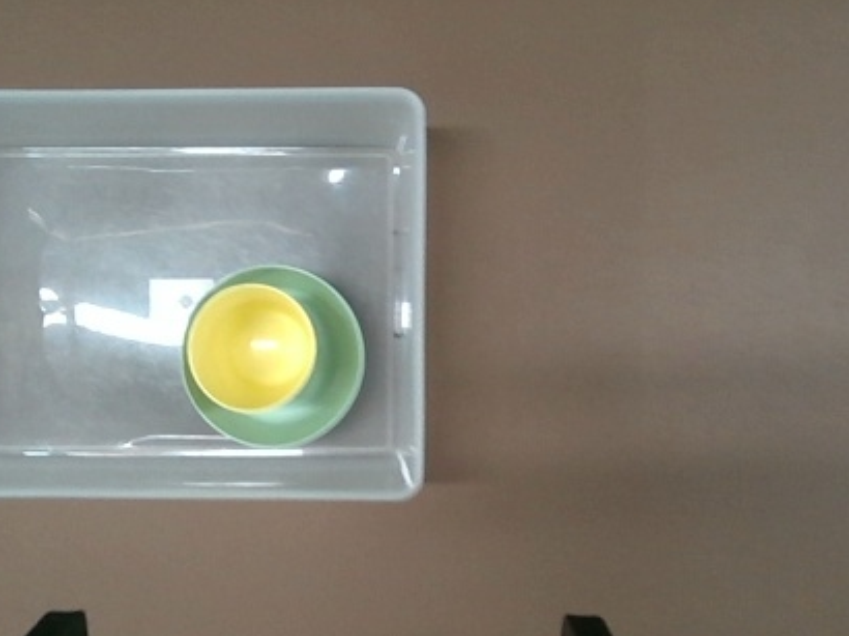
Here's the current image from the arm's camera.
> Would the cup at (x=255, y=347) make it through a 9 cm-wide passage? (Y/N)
N
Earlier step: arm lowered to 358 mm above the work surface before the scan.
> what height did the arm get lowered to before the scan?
It was lowered to 358 mm above the work surface.
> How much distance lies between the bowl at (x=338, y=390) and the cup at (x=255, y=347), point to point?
6.4 cm or so.
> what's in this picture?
A yellow cup or bowl sitting on a green dish inside a clear plastic bin, on a plain brown surface.
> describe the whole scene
A clear plastic bin sits on the left of a plain brown surface, running off the left edge of the view. Inside it, a round yellow container rests in a green dish. The right side of the surface is empty, and two dark gripper tips show at the bottom edge.
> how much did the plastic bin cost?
can't tell from the photo
